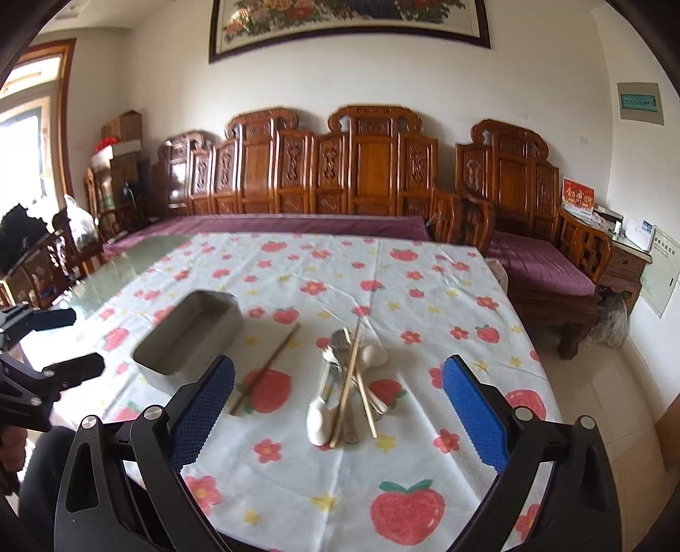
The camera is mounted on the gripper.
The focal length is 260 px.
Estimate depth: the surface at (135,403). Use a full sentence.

The distance between the lens and the surface at (135,403) is 286 mm.

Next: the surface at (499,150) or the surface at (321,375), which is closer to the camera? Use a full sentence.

Weighing the surface at (499,150) against the surface at (321,375) for camera distance, the nearer is the surface at (321,375).

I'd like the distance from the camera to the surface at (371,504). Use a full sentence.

The surface at (371,504) has a depth from the camera of 202 mm.

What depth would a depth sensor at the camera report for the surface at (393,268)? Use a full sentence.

In this image, the depth of the surface at (393,268) is roughly 642 mm.

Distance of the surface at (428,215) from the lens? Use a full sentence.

The distance from the camera to the surface at (428,215) is 1332 mm.

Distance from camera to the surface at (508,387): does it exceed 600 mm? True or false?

false

